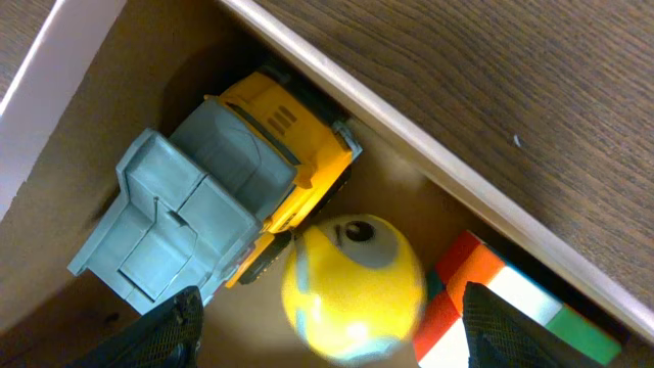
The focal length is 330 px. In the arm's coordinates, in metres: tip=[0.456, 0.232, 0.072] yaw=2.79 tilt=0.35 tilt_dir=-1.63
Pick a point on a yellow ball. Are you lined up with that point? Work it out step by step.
Yellow ball: at (353, 284)
Going straight down, the gripper lands at: (330, 275)
Error right in the picture ~ 0.007 m
Error up in the picture ~ -0.003 m
Picture right, in the arm's axes = (cos(yaw), sin(yaw)) = (cos(2.79), sin(2.79)) = (-0.939, 0.344)
Picture up, in the arm's axes = (-sin(yaw), cos(yaw)) = (-0.344, -0.939)
Move = error right * picture right + error up * picture up = 0.007 * (-0.939, 0.344) + (-0.003) * (-0.344, -0.939) = (-0.006, 0.005) m
Target = tip + move = (0.456, 0.232) + (-0.006, 0.005) = (0.450, 0.237) m
Distance to move = sqrt((-0.006)**2 + 0.005**2) = 0.008 m
Lined up (within 0.02 m)? 0.008 < 0.02, so yes
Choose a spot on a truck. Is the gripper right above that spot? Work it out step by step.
Truck: at (223, 184)
Going straight down, the gripper lands at: (330, 275)
Error right in the picture ~ -0.034 m
Error up in the picture ~ 0.033 m
Picture right, in the arm's axes = (cos(yaw), sin(yaw)) = (cos(2.79), sin(2.79)) = (-0.939, 0.344)
Picture up, in the arm's axes = (-sin(yaw), cos(yaw)) = (-0.344, -0.939)
Move = error right * picture right + error up * picture up = -0.034 * (-0.939, 0.344) + 0.033 * (-0.344, -0.939) = (0.021, -0.043) m
Target = tip + move = (0.456, 0.232) + (0.021, -0.043) = (0.477, 0.189) m
Distance to move = sqrt(0.021**2 + (-0.043)**2) = 0.048 m
Lined up (within 0.02 m)? 0.048 >= 0.02, so no
